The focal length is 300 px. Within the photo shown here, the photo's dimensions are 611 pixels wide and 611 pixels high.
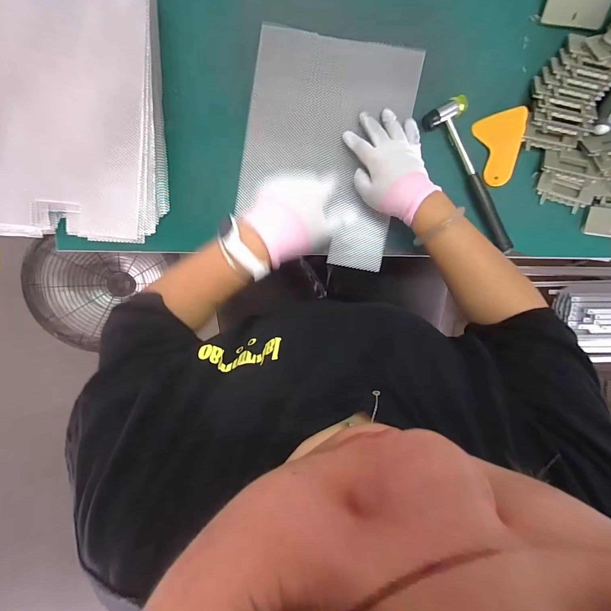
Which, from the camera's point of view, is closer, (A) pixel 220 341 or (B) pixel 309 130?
(A) pixel 220 341

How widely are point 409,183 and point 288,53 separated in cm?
27.9

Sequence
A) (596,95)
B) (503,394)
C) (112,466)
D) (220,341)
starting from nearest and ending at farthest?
(112,466) → (503,394) → (220,341) → (596,95)

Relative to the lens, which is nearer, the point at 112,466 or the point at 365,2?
the point at 112,466

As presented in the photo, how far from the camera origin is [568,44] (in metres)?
0.444

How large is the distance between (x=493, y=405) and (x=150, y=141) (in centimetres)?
53.3

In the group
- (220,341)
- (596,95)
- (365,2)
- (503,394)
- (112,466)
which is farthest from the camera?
(365,2)

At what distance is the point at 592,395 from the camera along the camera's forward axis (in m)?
0.283

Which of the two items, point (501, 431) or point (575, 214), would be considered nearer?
point (501, 431)

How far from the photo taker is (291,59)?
46.9 cm

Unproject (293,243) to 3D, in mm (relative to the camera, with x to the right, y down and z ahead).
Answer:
(-14, -72, 351)

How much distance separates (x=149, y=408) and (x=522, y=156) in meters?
0.597

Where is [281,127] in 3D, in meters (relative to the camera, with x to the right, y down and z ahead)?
(-0.038, -0.282, 0.485)

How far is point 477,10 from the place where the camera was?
0.463m

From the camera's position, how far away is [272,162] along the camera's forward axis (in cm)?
49.2

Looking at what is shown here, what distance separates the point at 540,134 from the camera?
1.498 feet

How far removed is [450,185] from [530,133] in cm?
12.7

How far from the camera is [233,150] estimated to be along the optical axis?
1.692 feet

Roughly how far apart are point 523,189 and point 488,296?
0.810 ft

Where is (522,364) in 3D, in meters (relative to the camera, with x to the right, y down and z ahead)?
(0.213, 0.058, 0.299)

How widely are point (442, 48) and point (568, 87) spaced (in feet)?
0.623

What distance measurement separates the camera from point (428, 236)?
0.419 m

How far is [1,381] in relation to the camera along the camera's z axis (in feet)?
5.558
